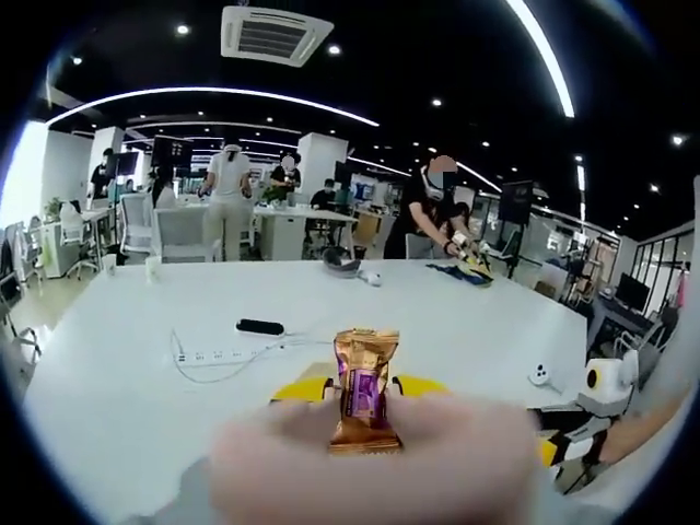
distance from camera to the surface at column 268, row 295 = 68.2 cm
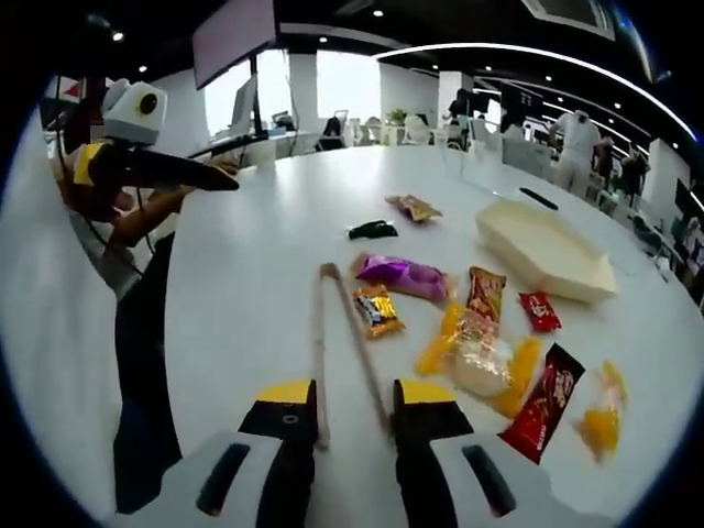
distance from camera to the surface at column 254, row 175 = 51.7 cm
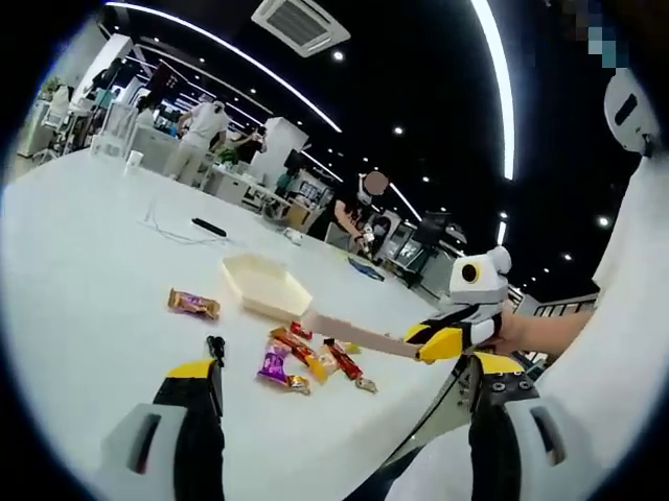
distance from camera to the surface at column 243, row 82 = 365.1 cm
